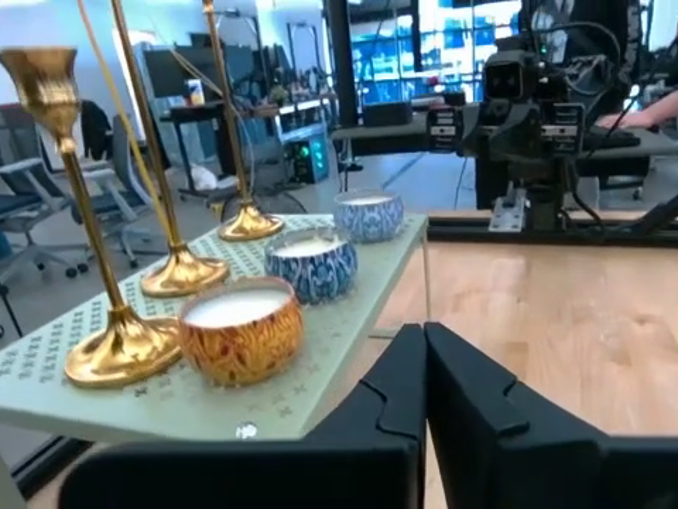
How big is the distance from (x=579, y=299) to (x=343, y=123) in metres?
0.79

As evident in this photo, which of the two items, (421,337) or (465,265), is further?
(465,265)

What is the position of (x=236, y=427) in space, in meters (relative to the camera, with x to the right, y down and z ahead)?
(-0.044, 0.074, 0.198)

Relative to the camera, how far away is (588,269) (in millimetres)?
585

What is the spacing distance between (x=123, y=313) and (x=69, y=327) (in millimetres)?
83

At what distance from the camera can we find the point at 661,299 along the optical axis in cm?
49.4

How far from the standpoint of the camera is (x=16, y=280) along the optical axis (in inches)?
127.81

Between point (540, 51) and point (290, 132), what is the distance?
184.82 inches

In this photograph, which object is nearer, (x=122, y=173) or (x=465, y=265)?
(x=465, y=265)

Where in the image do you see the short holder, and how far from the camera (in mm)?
(125, 344), 249 mm

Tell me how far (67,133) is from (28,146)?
3710mm

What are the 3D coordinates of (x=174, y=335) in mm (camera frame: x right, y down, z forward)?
(-94, 47, 270)

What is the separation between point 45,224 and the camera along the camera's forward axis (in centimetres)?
357.9

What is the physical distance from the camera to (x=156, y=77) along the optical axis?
4.31 metres

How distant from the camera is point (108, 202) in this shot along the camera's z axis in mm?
3186

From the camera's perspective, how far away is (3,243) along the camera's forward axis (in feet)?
10.69

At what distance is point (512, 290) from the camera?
1.836 ft
